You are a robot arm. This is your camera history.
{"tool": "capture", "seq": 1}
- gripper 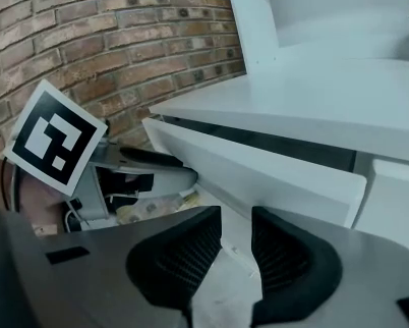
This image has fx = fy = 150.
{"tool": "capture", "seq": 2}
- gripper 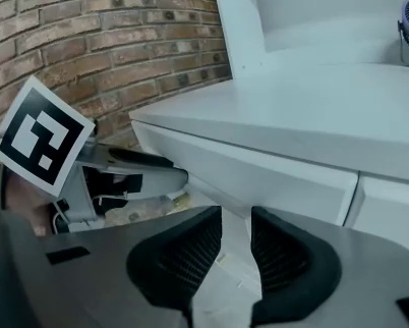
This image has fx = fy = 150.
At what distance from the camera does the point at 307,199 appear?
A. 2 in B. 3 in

B.

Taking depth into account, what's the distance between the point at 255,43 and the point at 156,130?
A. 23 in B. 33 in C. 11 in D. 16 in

A.

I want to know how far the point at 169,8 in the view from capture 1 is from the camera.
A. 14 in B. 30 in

A.

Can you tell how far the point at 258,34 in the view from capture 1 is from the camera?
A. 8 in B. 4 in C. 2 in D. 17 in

D.

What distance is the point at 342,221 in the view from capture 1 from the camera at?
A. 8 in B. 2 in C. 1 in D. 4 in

B.

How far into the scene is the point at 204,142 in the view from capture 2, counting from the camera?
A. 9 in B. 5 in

B.

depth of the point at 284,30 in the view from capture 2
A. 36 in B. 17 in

B.

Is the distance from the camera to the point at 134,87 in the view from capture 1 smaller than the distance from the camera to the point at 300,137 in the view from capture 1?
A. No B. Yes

A.

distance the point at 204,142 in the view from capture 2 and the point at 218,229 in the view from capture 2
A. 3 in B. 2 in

A.

